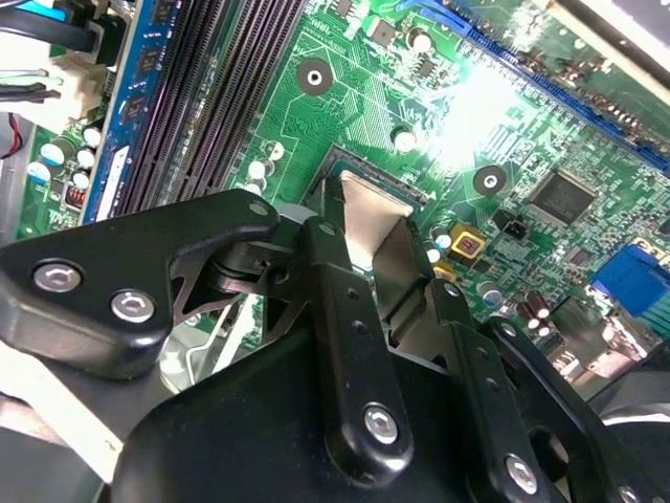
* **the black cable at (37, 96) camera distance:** 11.6 centimetres.
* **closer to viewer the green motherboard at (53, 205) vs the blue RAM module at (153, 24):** The blue RAM module.
